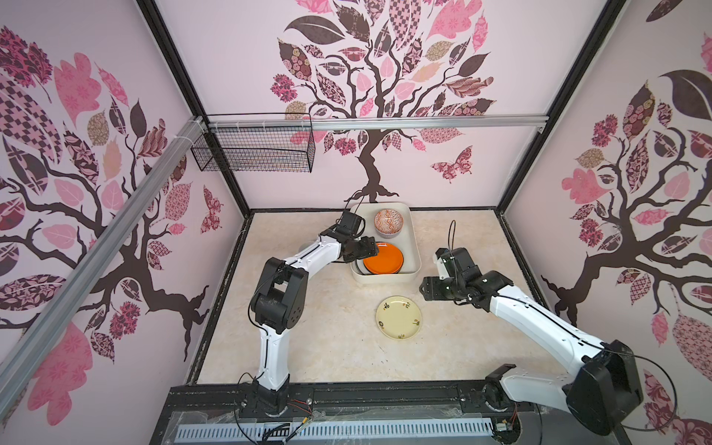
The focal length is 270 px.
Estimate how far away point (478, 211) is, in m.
1.229
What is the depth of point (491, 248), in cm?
110.3
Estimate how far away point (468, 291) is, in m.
0.595
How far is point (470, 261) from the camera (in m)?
0.645
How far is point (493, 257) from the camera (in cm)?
108.0
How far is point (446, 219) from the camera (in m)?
1.208
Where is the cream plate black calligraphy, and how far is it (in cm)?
(398, 316), 90.4 cm
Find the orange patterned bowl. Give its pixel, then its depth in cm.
(388, 223), 112.8 cm
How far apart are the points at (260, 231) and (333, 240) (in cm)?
57.9
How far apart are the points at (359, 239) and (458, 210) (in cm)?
56.7
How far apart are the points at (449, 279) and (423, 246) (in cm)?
39.9
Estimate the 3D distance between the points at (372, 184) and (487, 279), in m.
0.716
